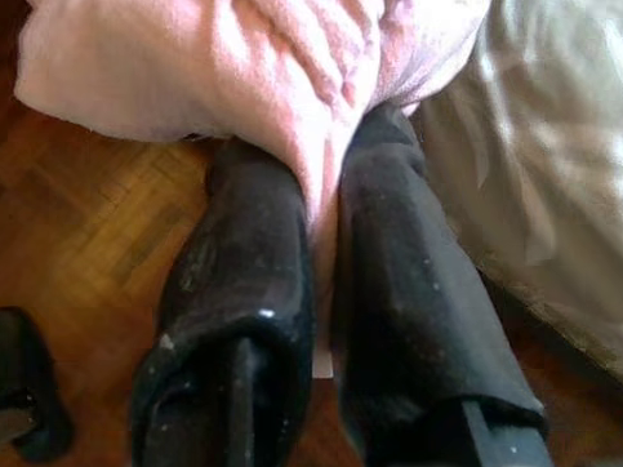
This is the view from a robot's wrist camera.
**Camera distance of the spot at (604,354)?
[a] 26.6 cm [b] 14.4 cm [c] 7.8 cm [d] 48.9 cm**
[d] 48.9 cm

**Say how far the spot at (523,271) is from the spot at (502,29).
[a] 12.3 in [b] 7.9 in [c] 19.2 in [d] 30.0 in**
[b] 7.9 in

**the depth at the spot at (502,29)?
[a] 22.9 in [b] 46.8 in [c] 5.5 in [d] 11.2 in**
[d] 11.2 in

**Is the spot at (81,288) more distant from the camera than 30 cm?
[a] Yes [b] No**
[a] Yes

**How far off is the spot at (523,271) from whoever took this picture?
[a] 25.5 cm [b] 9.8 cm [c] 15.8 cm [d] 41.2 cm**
[d] 41.2 cm

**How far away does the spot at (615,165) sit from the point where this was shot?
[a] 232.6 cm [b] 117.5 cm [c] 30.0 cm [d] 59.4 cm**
[c] 30.0 cm

